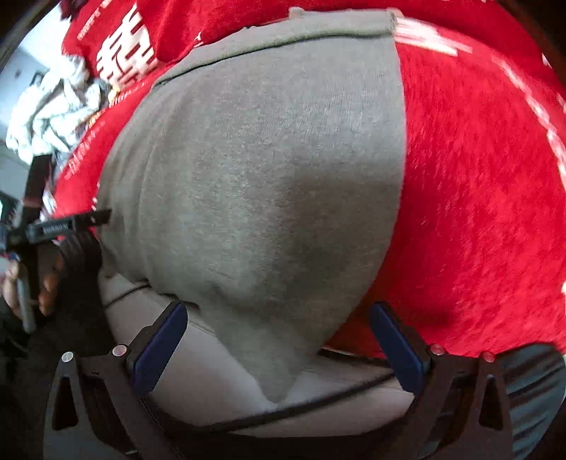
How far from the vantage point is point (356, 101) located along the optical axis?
11.0 cm

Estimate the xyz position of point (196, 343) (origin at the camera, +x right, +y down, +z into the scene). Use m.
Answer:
(-0.072, 0.087, 0.163)

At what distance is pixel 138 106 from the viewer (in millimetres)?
287

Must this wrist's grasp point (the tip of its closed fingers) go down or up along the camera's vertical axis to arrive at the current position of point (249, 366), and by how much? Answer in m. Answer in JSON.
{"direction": "down", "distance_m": 0.054}

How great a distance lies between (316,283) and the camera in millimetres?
117

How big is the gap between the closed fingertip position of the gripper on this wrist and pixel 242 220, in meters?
0.056

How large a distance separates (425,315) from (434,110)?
0.122m

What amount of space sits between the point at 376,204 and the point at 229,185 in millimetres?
92

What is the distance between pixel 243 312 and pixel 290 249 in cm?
5.7

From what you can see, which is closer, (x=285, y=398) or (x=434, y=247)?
(x=434, y=247)

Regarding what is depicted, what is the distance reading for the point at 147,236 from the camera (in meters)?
0.180

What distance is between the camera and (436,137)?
0.090 metres

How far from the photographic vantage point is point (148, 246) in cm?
18.2

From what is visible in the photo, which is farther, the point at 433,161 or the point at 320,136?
the point at 320,136

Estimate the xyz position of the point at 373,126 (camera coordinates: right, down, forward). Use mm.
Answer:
(53, -65, 103)

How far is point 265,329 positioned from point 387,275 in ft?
0.271

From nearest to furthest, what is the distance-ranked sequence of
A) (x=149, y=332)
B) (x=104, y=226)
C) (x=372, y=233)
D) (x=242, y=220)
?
(x=149, y=332)
(x=372, y=233)
(x=242, y=220)
(x=104, y=226)

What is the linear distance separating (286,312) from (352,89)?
0.494 ft

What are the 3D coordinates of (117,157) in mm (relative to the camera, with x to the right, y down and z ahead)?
(-237, -122, 234)

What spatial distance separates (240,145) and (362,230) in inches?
3.87

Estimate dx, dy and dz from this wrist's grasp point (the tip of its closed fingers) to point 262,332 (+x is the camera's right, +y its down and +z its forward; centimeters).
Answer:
(-1.3, 2.3, 0.5)

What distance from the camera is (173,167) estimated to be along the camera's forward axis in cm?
16.4

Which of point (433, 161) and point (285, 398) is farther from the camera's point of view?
point (285, 398)

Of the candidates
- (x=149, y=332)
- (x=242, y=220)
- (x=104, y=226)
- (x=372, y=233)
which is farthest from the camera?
(x=104, y=226)

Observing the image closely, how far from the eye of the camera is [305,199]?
11.6 centimetres

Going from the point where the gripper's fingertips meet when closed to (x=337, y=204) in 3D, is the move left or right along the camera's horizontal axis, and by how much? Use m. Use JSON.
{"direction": "right", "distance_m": 0.029}

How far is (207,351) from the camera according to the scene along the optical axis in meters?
0.156
